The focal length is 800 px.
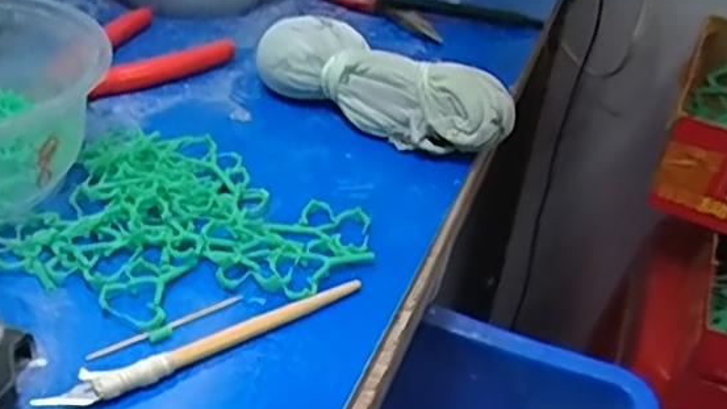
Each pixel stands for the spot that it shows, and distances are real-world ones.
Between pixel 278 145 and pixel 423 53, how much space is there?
14.6cm

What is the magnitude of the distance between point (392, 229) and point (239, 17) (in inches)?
8.94

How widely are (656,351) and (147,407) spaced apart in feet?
1.831

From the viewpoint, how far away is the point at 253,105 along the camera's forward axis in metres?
0.423

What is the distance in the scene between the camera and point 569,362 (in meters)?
0.384

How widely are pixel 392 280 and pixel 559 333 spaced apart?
91.7 centimetres

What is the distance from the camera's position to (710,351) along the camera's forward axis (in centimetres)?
59.7

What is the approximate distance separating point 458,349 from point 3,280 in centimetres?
21.1

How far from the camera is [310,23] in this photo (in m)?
0.420

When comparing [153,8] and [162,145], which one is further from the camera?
[153,8]

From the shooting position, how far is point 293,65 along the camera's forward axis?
1.344 feet

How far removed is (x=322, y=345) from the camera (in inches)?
11.41

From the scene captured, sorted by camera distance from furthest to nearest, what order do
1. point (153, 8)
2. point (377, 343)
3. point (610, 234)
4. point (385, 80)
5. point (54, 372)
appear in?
point (610, 234) > point (153, 8) > point (385, 80) > point (377, 343) > point (54, 372)

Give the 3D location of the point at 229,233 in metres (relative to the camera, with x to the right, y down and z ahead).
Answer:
(-0.055, 0.012, 0.328)

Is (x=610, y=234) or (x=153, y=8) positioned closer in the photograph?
(x=153, y=8)

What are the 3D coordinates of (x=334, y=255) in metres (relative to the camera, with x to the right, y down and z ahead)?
(-0.012, 0.021, 0.327)

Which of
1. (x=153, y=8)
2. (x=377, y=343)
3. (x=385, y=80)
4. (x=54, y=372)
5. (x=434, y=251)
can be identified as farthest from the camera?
(x=153, y=8)

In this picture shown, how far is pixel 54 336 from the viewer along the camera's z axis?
0.284 metres

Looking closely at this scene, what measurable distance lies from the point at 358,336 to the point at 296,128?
15.3 centimetres

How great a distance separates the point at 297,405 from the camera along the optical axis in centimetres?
26.8

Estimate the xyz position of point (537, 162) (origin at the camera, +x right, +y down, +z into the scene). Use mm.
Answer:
(194, -47, 900)

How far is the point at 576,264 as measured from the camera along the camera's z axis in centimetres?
111.8

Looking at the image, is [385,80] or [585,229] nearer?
[385,80]
